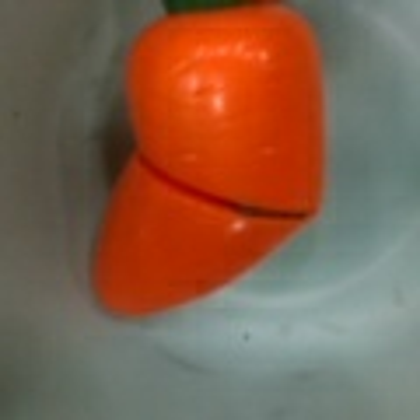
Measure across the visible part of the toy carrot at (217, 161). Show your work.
Actual size ≈ 3.3 cm
Edges: (139, 149), (319, 178)
Apparent size = √((319 − 139)² + (178 − 149)²) = 182 px
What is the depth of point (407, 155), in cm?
12.3
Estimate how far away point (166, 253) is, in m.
0.10
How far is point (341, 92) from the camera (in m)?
0.12
